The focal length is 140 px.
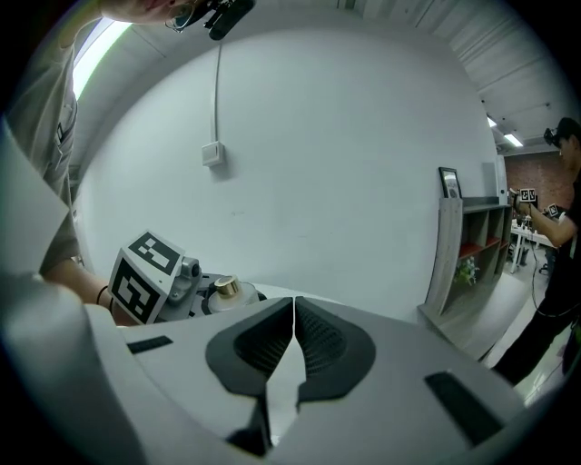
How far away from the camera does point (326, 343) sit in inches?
2.47

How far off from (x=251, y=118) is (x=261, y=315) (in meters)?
0.677

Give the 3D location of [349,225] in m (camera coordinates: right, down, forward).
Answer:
(0.233, -0.029, 0.528)

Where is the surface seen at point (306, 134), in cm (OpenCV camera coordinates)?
(5.6, -38.4, 47.0)

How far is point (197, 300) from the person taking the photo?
140 millimetres

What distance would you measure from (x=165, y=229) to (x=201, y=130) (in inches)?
22.12

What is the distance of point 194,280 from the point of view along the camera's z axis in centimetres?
15.4

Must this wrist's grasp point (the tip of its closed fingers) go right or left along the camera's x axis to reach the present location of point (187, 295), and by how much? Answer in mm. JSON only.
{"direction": "left", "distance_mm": 115}

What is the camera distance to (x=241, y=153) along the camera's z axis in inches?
19.80

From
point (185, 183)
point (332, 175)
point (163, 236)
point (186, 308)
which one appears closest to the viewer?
point (186, 308)

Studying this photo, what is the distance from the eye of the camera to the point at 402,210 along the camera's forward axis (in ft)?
1.619

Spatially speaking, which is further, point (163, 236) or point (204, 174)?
point (163, 236)

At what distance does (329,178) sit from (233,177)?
39.1 cm

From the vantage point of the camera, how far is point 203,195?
0.553 m

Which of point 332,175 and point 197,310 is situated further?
point 332,175

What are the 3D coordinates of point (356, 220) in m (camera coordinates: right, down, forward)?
(0.258, -0.051, 0.521)

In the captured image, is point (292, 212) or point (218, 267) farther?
point (218, 267)

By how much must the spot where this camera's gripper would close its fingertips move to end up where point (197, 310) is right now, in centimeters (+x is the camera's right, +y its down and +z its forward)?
(-10.2, 3.6, 2.1)

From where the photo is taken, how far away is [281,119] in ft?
1.515

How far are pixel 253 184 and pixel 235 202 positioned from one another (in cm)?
10.7

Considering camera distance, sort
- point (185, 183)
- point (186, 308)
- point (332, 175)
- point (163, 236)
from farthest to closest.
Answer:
point (163, 236)
point (185, 183)
point (332, 175)
point (186, 308)

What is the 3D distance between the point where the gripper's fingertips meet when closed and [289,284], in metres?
0.531

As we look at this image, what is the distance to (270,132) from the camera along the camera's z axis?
18.75 inches

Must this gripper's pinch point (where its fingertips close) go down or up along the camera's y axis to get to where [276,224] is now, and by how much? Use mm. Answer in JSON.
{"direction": "up", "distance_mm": 86}

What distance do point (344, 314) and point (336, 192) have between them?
0.501 metres

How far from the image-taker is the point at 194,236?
60.2 centimetres

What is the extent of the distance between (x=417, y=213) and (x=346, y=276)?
43.3cm
